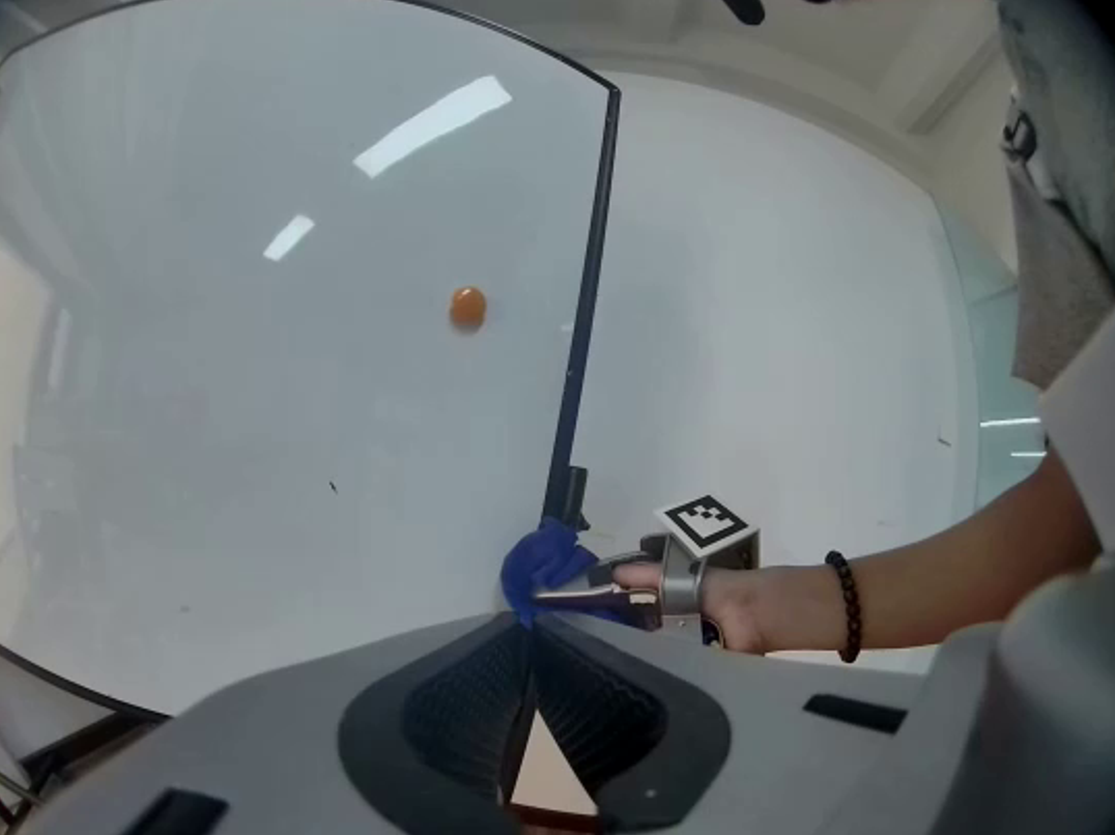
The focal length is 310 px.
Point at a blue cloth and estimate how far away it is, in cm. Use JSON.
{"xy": [548, 556], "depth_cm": 27.6}
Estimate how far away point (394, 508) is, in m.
0.243
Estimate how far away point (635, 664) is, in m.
0.069
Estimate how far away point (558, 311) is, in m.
0.294
